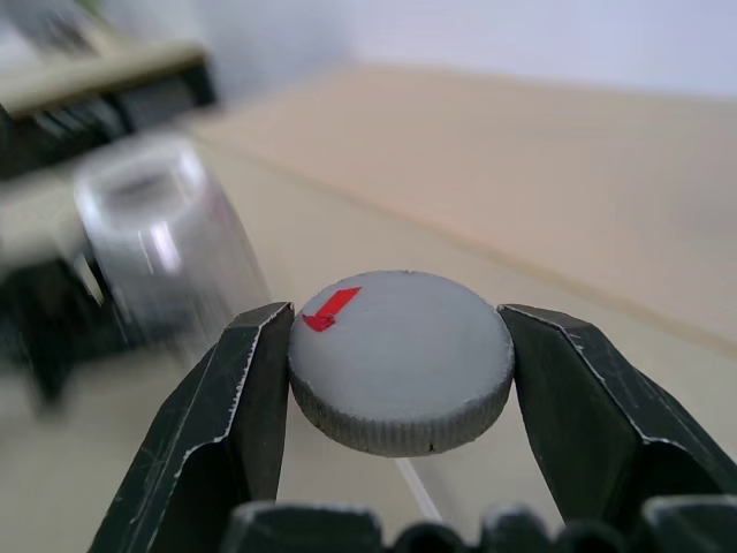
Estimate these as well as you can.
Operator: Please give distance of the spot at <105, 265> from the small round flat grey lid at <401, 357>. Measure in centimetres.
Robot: About 13.4 cm apart.
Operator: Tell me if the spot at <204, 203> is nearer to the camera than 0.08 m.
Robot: No.
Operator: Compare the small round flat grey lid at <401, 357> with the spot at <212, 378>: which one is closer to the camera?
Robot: It's the spot at <212, 378>.
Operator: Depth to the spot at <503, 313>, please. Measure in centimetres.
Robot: That's 10.0 cm.
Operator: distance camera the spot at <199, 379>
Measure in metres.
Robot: Roughly 0.066 m from the viewpoint.
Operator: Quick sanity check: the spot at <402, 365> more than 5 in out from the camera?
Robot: No.
